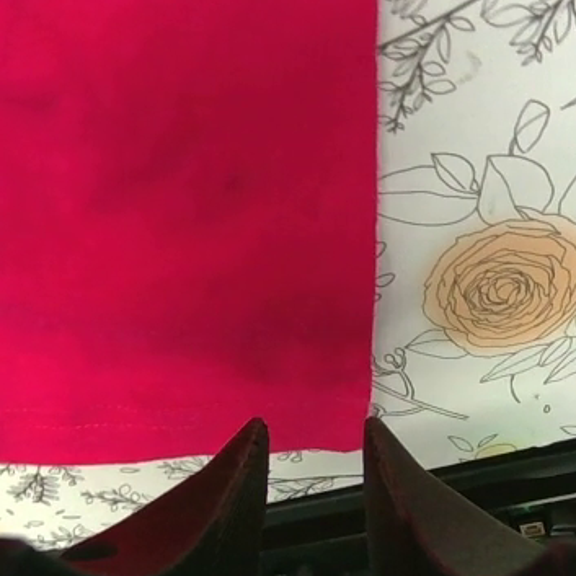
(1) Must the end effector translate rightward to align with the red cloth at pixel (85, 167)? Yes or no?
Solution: No.
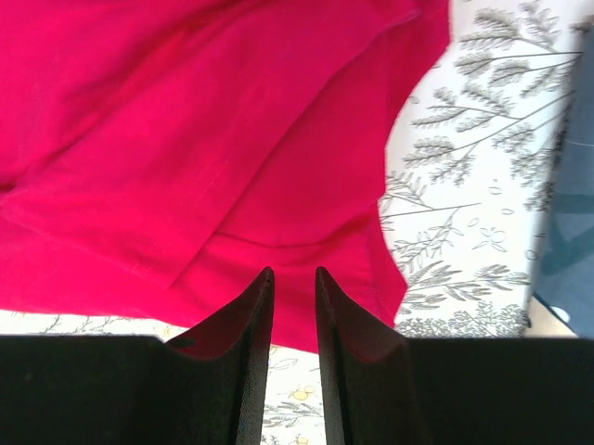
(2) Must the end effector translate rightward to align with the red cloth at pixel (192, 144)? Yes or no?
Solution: No.
